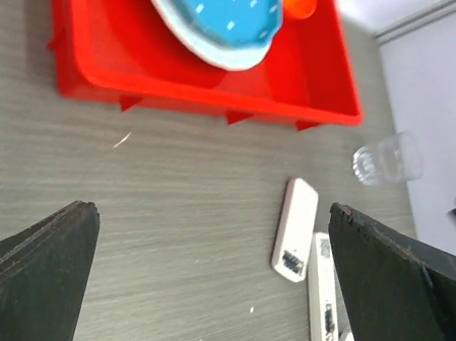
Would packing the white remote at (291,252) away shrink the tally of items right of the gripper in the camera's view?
yes
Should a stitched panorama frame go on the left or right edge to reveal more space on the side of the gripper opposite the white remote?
left
